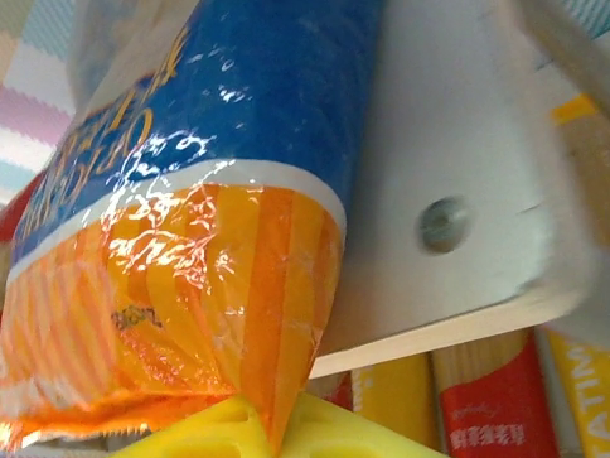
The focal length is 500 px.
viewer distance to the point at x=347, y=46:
0.116 m.
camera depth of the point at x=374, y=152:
0.126 m.
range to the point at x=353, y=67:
0.116 m.
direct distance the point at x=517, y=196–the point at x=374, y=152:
0.041 m.
